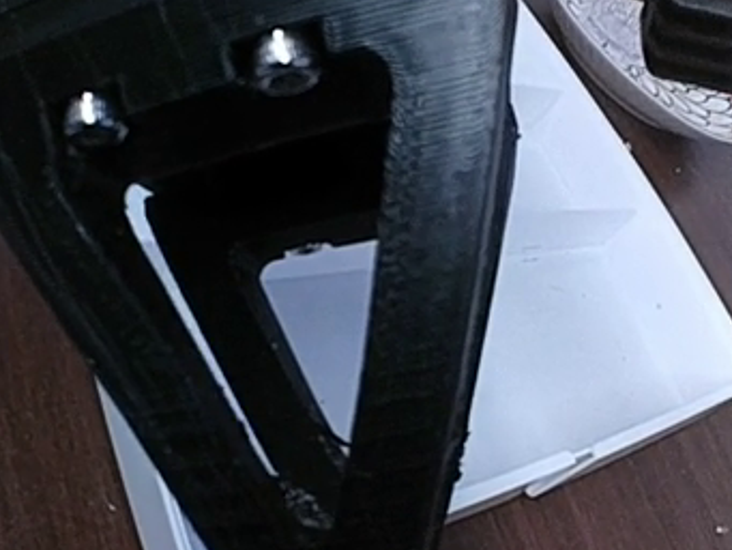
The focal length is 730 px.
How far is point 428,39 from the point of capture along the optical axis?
6.2cm

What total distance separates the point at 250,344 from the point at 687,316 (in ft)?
0.904

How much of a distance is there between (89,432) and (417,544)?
0.166m

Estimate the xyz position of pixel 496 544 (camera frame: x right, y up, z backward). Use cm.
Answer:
(4.9, -9.7, -25.0)

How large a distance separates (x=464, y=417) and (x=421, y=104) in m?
0.034

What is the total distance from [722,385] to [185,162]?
0.305 meters

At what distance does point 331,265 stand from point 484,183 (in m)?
0.217

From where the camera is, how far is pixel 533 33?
39.7cm

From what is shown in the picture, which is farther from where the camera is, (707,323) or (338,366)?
(707,323)

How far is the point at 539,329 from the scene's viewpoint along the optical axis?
31.5cm

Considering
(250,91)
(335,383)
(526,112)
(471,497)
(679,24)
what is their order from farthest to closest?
(526,112), (335,383), (471,497), (679,24), (250,91)

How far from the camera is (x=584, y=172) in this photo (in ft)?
1.229

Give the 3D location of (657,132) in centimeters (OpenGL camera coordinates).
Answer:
(21.0, 10.2, -49.0)

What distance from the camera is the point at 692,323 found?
0.328 metres

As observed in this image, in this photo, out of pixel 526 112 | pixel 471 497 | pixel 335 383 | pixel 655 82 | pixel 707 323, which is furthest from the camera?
pixel 655 82

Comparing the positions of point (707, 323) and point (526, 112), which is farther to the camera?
point (526, 112)

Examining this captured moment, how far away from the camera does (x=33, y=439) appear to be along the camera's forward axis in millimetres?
199

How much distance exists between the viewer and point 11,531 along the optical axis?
0.181 metres

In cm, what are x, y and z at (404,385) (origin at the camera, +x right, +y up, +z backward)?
(0.4, -1.0, -6.9)

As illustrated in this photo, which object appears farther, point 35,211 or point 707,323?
point 707,323

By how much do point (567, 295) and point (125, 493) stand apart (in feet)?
0.722

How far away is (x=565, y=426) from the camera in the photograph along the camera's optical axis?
290 mm

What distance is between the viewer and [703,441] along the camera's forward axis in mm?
332
